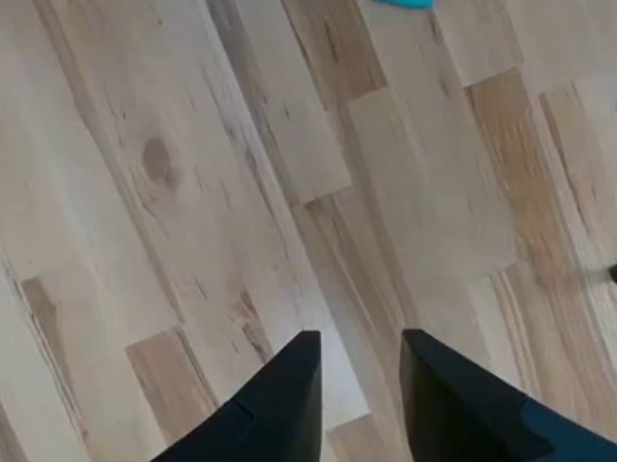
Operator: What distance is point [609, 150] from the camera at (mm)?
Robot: 356 mm
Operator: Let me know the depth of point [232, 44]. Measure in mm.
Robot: 347 mm
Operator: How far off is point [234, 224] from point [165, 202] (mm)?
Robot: 46 mm
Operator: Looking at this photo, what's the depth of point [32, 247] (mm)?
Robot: 345 mm
